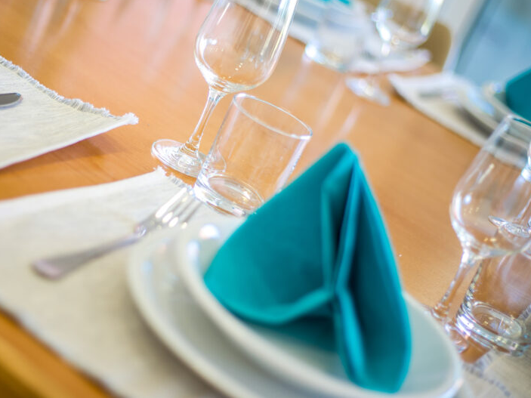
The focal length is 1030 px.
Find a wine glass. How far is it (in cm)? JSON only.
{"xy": [236, 49], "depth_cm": 88.0}
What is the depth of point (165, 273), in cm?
68.5
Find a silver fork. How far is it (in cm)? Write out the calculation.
Pixel: (144, 227)
Edges: (41, 275), (199, 201)
Size in pixels = sqrt((199 - 41)^2 + (275 - 201)^2) = 174 px
Real size ≈ 13.0 cm
Distance = focal length * real size / size in pixels = 1030 * 13.0 / 174 = 77.0 cm
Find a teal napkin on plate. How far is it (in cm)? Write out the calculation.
Pixel: (321, 271)
Edges: (274, 197), (395, 390)
Size in pixels = sqrt((395 - 274)^2 + (390 - 197)^2) = 228 px
Real size ≈ 15.4 cm
Distance = focal length * real size / size in pixels = 1030 * 15.4 / 228 = 69.6 cm
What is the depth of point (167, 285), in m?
0.678
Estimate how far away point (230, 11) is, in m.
0.871
